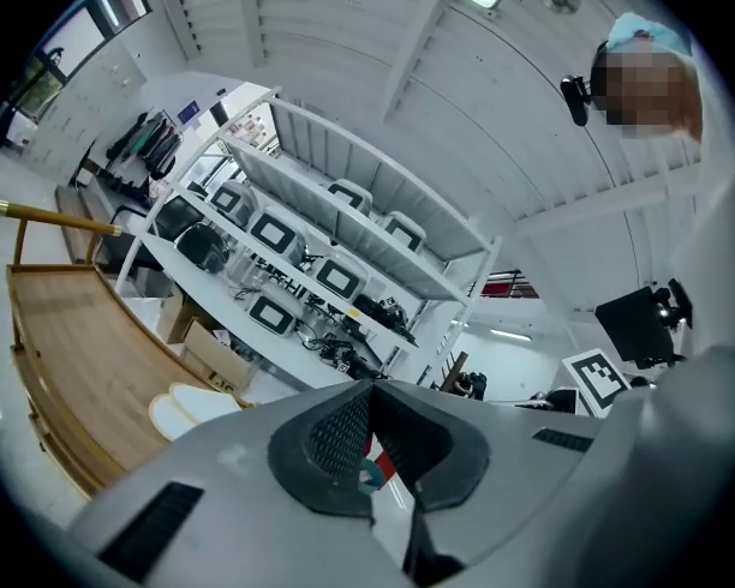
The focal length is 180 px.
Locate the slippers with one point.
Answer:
(192,407)

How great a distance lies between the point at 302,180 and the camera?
0.836 metres

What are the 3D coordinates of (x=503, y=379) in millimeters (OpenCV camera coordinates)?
(3214, 2040, 3474)

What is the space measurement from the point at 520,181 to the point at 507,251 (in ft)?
2.620

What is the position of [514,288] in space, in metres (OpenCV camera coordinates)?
(3.589, -0.131, 3.735)

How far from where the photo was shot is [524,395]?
285.0 cm

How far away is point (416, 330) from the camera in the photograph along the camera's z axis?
1544mm

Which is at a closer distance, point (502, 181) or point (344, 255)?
point (344, 255)

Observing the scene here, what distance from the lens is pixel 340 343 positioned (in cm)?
128.2

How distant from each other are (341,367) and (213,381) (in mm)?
761

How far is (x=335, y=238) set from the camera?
146.9 centimetres

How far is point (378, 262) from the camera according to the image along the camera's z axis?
143.4 cm

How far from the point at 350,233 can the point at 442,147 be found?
4.821ft

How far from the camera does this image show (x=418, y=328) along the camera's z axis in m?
1.531

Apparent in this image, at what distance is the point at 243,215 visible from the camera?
1025 mm

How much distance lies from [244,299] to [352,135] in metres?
1.266

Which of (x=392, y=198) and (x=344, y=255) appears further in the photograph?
(x=392, y=198)

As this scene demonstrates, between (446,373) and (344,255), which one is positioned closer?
(344,255)
